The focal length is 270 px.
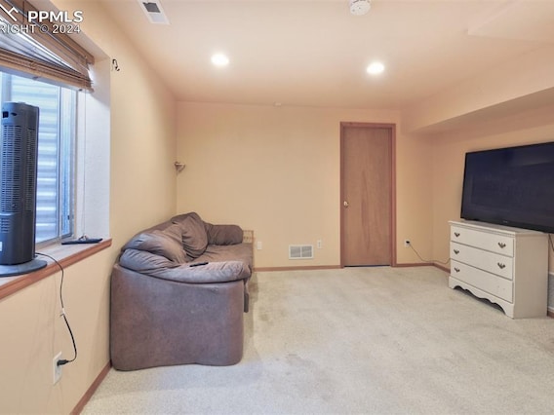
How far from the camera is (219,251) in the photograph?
300 cm

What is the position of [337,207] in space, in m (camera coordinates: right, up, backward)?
(0.91, 0.01, -4.03)

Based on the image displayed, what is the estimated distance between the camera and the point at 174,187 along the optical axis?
3.56 metres

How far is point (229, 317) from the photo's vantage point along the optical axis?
5.85ft

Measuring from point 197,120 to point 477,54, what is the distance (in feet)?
10.4

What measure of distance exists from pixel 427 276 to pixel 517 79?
2446mm

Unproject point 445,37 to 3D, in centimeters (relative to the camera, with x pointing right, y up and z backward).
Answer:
(128, 130, -207)

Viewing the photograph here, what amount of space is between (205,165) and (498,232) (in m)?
3.47

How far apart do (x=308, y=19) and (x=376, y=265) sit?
343 centimetres

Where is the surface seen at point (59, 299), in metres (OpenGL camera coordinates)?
(-1.04, -0.44, -1.27)

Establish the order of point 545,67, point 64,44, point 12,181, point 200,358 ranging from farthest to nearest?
point 545,67 → point 200,358 → point 64,44 → point 12,181

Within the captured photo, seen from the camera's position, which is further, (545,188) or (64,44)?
(545,188)

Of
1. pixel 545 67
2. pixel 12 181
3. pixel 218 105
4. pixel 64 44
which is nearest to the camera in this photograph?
pixel 12 181

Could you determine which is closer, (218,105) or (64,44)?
(64,44)

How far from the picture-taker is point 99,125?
170cm

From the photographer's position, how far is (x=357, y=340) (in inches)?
84.4

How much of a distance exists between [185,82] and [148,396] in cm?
287

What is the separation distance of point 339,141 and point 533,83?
2127 millimetres

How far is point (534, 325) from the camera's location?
239 centimetres

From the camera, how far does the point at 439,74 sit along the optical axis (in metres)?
2.76

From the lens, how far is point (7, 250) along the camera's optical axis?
3.52 ft

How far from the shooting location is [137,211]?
2.20 meters

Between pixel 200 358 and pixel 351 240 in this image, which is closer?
pixel 200 358
